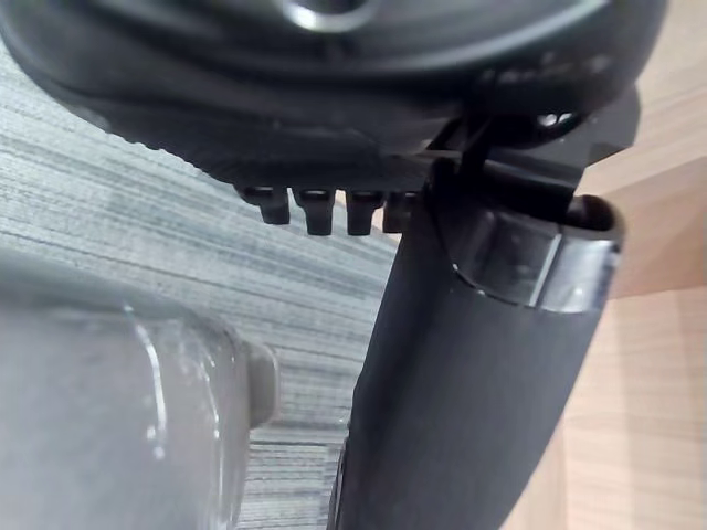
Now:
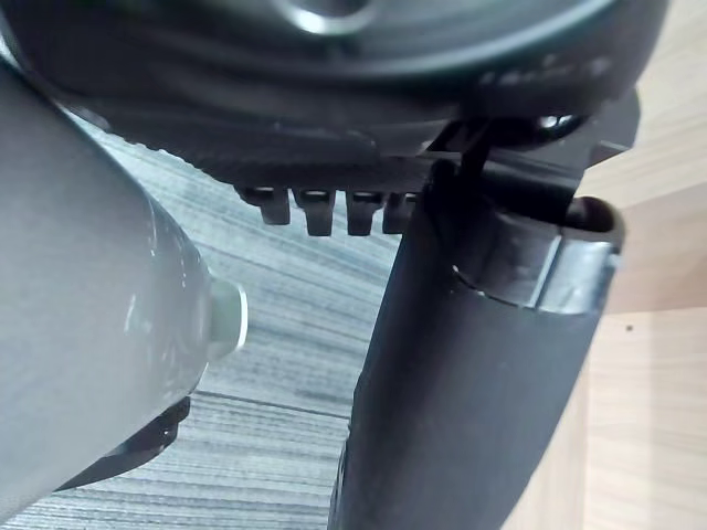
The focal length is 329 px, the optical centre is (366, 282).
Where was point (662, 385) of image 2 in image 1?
[631, 372]
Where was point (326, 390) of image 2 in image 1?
[293, 414]
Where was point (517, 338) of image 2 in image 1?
moved
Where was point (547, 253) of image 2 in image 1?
moved
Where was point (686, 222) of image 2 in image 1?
[656, 208]
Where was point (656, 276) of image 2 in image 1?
[622, 264]
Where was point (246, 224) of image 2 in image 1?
[186, 233]
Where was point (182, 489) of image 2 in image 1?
out of view
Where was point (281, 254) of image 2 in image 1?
[230, 265]
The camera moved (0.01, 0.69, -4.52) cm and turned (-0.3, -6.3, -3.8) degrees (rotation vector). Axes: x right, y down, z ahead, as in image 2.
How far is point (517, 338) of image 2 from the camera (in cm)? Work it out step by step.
In image 1: it moved, so can't triangulate
Depth by eye ≈ 4.0 cm
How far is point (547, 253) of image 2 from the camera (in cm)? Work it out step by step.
In image 1: it moved, so can't triangulate
Depth by eye ≈ 3.8 cm
